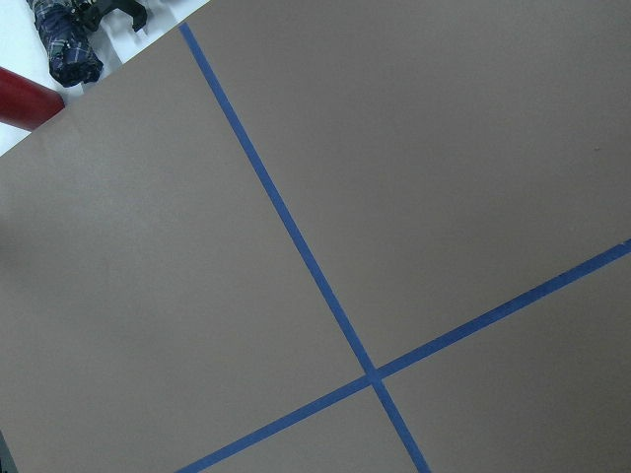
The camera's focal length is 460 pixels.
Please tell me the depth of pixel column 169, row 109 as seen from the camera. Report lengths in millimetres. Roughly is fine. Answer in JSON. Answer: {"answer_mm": 472}
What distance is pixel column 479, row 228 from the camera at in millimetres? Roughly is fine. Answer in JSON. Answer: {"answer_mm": 398}
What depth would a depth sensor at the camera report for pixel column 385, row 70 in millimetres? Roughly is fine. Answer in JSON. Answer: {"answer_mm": 422}
